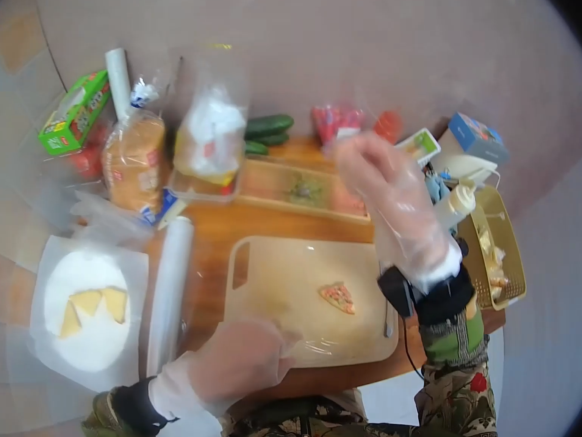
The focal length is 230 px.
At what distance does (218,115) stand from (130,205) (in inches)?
9.44

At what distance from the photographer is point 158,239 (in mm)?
402

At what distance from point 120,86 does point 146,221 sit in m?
0.286

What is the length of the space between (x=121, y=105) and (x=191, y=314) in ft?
1.400

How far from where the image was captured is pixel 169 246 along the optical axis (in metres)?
0.361

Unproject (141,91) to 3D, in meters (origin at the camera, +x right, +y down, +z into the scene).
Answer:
(-0.239, -0.215, 0.284)

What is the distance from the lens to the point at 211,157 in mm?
365

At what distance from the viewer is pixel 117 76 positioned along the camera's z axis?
298 millimetres

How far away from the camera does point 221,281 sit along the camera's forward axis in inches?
14.89

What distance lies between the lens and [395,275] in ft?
0.735

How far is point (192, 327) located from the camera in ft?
1.082

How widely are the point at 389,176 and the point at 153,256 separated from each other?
417 millimetres

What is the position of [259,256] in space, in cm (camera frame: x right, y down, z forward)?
(-5.8, 6.9, 42.4)

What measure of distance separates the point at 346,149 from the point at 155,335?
0.375 m

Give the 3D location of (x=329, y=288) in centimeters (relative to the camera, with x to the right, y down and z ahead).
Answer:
(7.0, 12.5, 40.1)

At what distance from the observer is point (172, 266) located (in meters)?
0.349

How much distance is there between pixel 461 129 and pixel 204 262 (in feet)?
2.218

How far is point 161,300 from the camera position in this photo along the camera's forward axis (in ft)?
1.043
